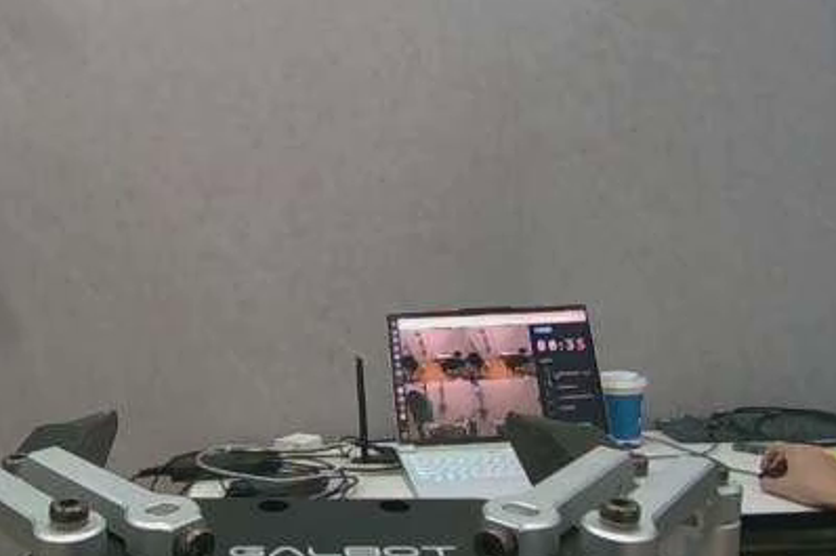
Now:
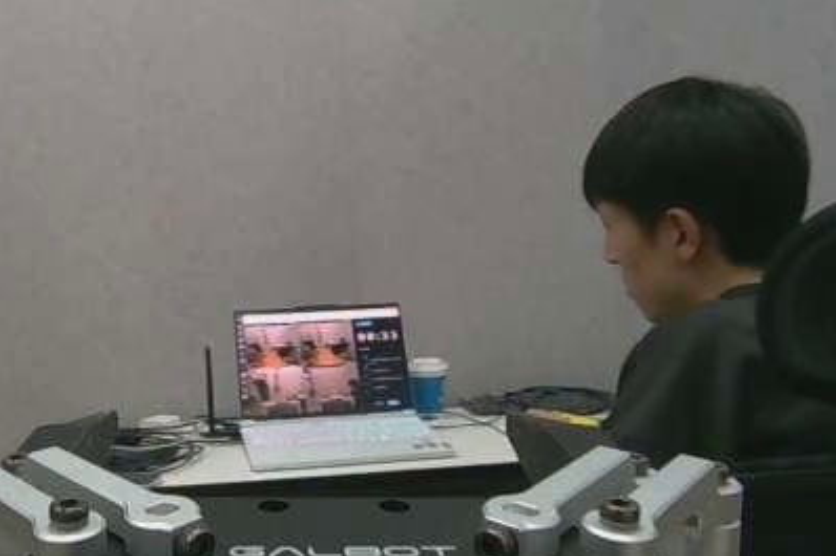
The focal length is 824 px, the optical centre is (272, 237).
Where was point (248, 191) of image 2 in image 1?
[397, 174]
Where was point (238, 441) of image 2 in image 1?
[397, 470]
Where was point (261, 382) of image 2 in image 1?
[422, 399]
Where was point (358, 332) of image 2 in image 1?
[536, 340]
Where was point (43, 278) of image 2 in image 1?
[163, 274]
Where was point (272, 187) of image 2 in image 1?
[424, 168]
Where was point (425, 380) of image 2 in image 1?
[620, 399]
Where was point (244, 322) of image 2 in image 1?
[400, 326]
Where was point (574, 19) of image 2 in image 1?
out of view
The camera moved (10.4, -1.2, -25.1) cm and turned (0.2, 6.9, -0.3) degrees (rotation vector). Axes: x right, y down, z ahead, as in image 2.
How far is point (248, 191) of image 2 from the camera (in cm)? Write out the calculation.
In image 1: (397, 174)
Lens distortion: small
Corrected for the turn = (397, 174) rotated by (-0.2, -6.9, 0.3) degrees = (297, 178)
Shift in x = 297 - 248 = 49 px
Pixels from centre = 297 - 272 = 25 px
Depth = (focal length * move right - pixels from centre * move ahead) / shift = (824 * 10.4 - 25 * (-25.1)) / 49 = (8569.6 - (-627.5)) / 49 = 9197.1 / 49 = 187.7 cm
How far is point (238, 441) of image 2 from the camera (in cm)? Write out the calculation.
In image 1: (397, 470)
Lens distortion: small
Corrected for the turn = (397, 470) rotated by (-0.2, -6.9, 0.3) degrees = (296, 471)
Shift in x = 296 - 238 = 58 px
Pixels from centre = 296 - 272 = 24 px
Depth = (focal length * move right - pixels from centre * move ahead) / shift = (824 * 10.4 - 24 * (-25.1)) / 58 = (8569.6 - (-602.4)) / 58 = 9172 / 58 = 158.1 cm
